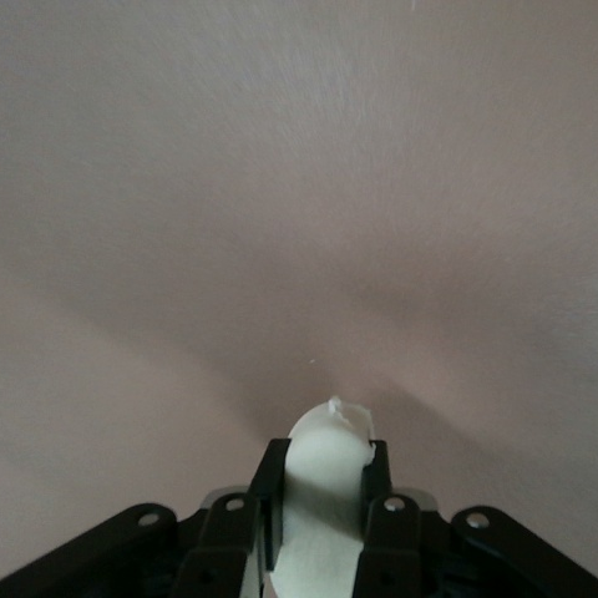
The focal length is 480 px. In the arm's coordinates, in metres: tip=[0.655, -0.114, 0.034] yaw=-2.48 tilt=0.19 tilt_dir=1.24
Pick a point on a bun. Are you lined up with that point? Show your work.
Bun: pixel (324, 492)
Spot straight below the gripper: (326, 486)
Error right in the image ≈ 0.006 m
Error up in the image ≈ 0.016 m
Image right, in the arm's axes = (cos(yaw), sin(yaw)) = (cos(-2.48), sin(-2.48)) = (-0.789, -0.614)
Image up, in the arm's axes = (-sin(yaw), cos(yaw)) = (0.614, -0.789)
Move = error right × image right + error up × image up = 0.006 × (-0.789, -0.614) + 0.016 × (0.614, -0.789) = (0.005, -0.016) m
Goal = tip + move = (0.655, -0.114) + (0.005, -0.016) = (0.660, -0.130) m
Distance to move = √(0.005² + (-0.016)²) = 0.017 m
Lined up (within 0.02 m)? 0.017 < 0.02, so yes
